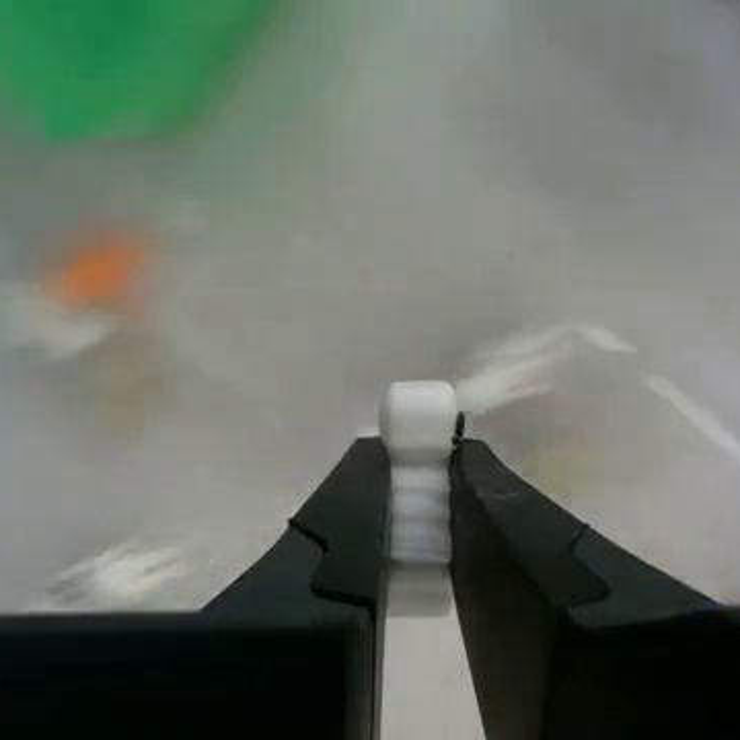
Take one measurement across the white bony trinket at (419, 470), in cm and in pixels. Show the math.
Actual span ≈ 2.8 cm
Endpoints: (419, 383), (419, 564)
Span in pixels = 564 - 383 = 181 px
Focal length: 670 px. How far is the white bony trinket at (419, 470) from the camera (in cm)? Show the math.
Distance = focal length * actual span / span in pixels = 670 * 2.8 / 181 = 10.4 cm
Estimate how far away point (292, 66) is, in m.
0.194
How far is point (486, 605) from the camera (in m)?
0.084
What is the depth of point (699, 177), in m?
0.183
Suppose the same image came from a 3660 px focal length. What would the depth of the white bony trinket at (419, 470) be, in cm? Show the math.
Distance = focal length * actual span / span in pixels = 3660 * 2.8 / 181 = 56.6 cm
